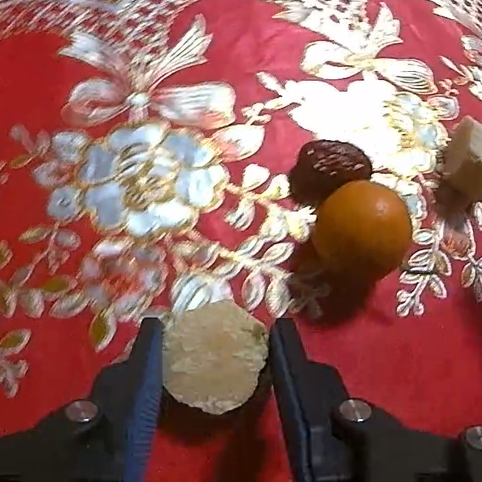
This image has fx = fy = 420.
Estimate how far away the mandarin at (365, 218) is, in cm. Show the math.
Real size ≈ 2.9 cm
Opposite edges: (351, 272), (376, 182)
Size in pixels = √((376 - 351)² + (272 - 182)²) = 93 px
Distance from the camera = focal length · real size / size in pixels = 420 · 2.9 / 93 = 13.1 cm
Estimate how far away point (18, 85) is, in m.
0.17
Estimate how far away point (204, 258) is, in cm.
14.4
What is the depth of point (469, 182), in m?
0.15
